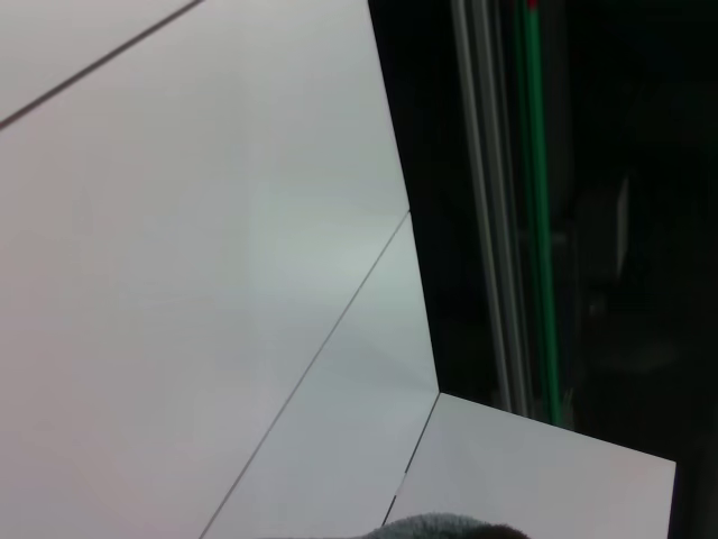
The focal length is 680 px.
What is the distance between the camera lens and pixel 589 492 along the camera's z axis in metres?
1.027

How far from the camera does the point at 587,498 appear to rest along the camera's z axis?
40.08 inches

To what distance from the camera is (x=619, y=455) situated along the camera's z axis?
1.091 m

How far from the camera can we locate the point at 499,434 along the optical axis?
3.620 ft

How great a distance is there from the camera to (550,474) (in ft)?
3.431

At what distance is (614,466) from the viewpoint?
3.519 ft
